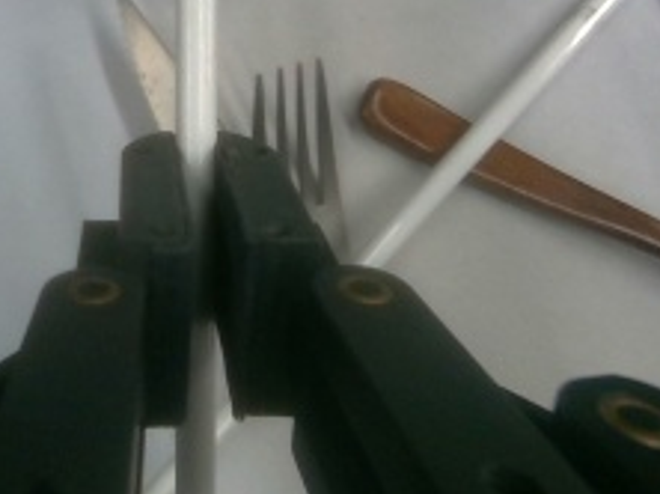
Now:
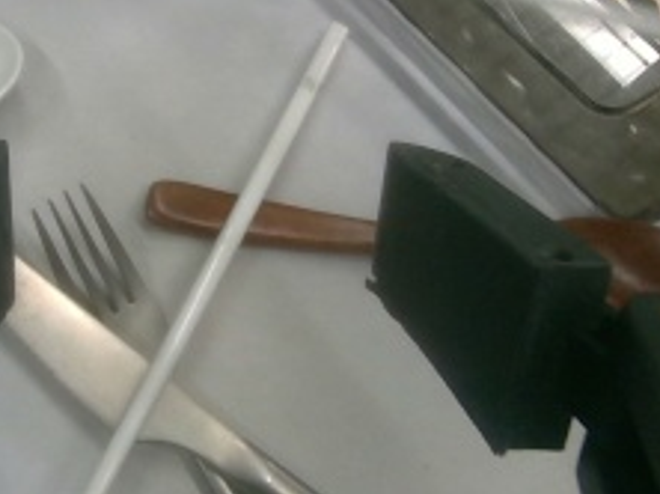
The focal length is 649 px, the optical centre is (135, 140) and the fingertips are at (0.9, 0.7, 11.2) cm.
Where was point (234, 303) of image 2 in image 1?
[427, 241]
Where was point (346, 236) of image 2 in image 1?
[581, 209]
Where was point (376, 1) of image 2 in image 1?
out of view
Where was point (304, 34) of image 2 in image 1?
out of view
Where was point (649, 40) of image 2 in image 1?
out of view
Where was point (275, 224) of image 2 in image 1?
[502, 170]
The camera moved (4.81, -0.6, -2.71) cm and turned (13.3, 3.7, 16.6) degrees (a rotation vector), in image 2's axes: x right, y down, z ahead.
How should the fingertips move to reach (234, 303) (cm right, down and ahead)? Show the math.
In image 1: (427, 241)
Lens distortion: small
With the camera's turn undone = (427, 241) rotated by (-13.3, -3.7, -16.6) degrees = (430, 310)
Shift in x = 430 - 234 = 196 px
Pixels from centre = 430 - 135 = 295 px
Depth = (focal length * move right - pixels from centre * move ahead) / shift = (649 * 4.81 - 295 * (-2.71)) / 196 = (3121.69 - (-799.45)) / 196 = 3921.14 / 196 = 20.0 cm
Right of the camera = (x - centre x) * depth / focal length = (234 - 135) * 20.0 / 649 = 3.1 cm
Down from the camera = (y - centre y) * depth / focal length = (303 - 140) * 20.0 / 649 = 5.0 cm
Offset = (right, down, depth) - fingertips = (3.1, 5.0, 20.0) - (0.9, 0.7, 11.2) = (2.2, 4.3, 8.8) cm
Would the fingertips close on that exact spot? no
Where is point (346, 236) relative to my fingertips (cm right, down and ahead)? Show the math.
In image 1: (581, 209)
Lens distortion: small
With the camera's turn undone = (581, 209) rotated by (-13.3, -3.7, -16.6) degrees = (556, 233)
Shift in x = 556 - 346 = 210 px
Pixels from centre = 556 - 135 = 421 px
Depth = (focal length * move right - pixels from centre * move ahead) / shift = (649 * 4.81 - 421 * (-2.71)) / 210 = (3121.69 - (-1140.91)) / 210 = 4262.6 / 210 = 20.3 cm
Right of the camera = (x - centre x) * depth / focal length = (346 - 135) * 20.3 / 649 = 6.6 cm
Down from the camera = (y - centre y) * depth / focal length = (236 - 140) * 20.3 / 649 = 3.0 cm
Offset = (right, down, depth) - fingertips = (6.6, 3.0, 20.3) - (0.9, 0.7, 11.2) = (5.7, 2.3, 9.1) cm
Would the fingertips close on that exact spot? no
